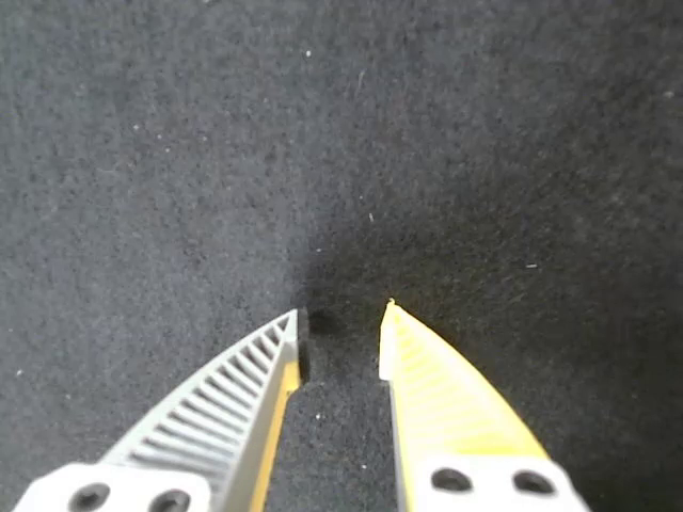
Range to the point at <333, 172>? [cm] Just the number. 11.3
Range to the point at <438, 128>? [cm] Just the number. 10.8
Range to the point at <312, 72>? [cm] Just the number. 10.9
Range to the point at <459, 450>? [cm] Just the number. 8.1
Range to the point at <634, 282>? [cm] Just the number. 11.1
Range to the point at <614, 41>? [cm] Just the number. 9.9
